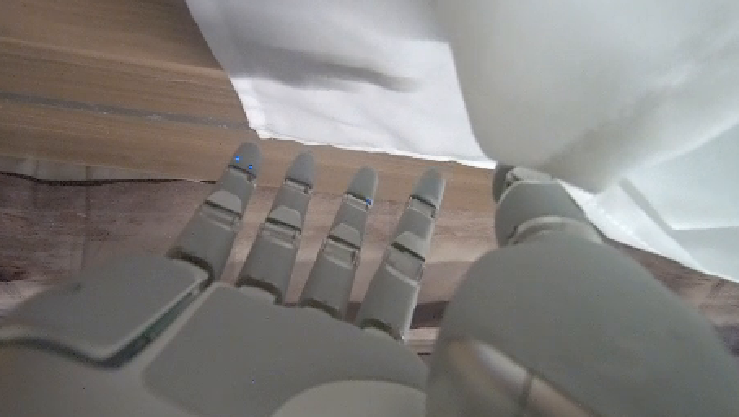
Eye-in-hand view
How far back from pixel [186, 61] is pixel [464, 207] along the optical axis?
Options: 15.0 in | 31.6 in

15.0 in

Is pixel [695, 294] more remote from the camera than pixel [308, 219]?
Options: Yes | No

Yes

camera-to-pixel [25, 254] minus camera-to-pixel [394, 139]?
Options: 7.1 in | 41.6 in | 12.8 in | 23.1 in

7.1 in

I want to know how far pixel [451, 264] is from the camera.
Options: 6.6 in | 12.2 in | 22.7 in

22.7 in

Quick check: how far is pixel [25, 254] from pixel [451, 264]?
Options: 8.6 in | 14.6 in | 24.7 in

24.7 in

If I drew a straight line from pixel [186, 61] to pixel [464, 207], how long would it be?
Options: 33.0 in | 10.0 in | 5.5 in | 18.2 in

18.2 in

